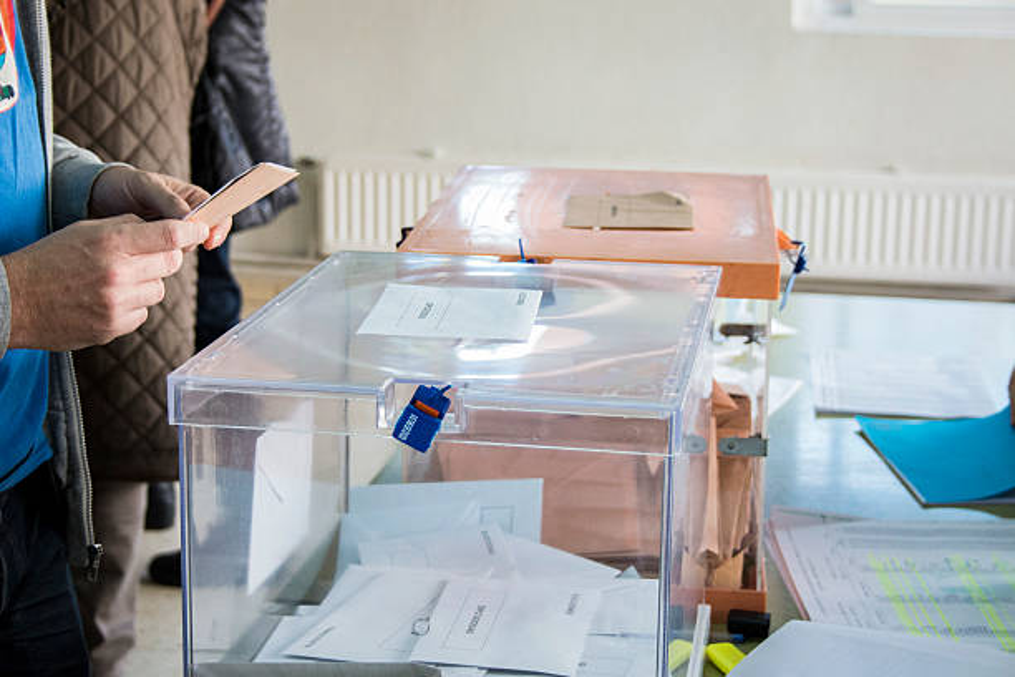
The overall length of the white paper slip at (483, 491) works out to 0.5 feet.
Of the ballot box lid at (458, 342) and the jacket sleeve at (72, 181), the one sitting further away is the jacket sleeve.
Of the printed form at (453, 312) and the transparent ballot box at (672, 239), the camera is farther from the transparent ballot box.
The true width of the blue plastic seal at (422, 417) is 0.1 feet.
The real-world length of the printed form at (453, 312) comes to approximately 0.5 feet.
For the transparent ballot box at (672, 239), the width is 1.2 feet.
